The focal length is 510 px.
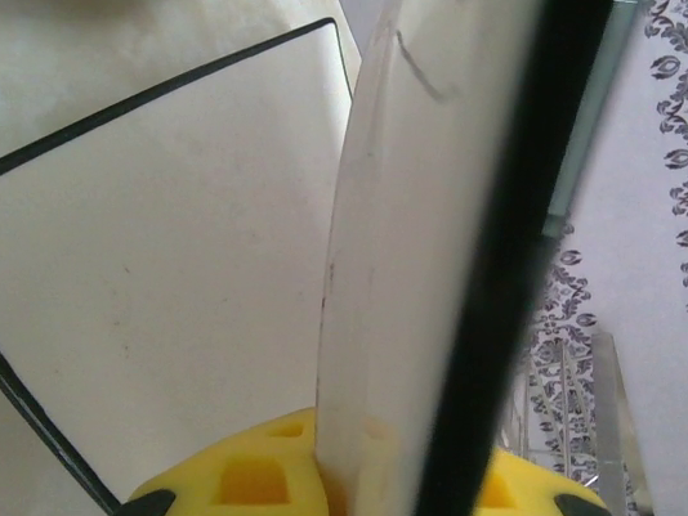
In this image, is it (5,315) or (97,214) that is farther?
(97,214)

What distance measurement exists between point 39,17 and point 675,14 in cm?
30.8

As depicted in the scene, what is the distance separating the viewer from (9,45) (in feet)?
0.461

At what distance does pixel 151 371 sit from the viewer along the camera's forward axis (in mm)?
162

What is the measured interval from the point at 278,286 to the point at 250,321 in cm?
2.5

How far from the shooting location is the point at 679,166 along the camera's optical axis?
312 mm

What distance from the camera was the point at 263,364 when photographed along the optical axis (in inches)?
8.17

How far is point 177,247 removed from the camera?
0.589 ft

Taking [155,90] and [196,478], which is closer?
[196,478]

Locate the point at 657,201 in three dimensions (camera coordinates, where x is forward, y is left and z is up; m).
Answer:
(0.329, -0.210, 0.038)

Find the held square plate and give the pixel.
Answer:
(396, 263)

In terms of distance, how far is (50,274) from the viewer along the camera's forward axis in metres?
0.140

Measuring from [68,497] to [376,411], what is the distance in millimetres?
115

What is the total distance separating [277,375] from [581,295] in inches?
10.71

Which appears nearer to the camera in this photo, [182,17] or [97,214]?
[97,214]

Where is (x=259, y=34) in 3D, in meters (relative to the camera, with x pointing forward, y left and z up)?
(0.245, 0.041, 0.108)

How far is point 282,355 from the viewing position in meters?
0.219

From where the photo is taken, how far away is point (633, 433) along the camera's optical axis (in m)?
0.439
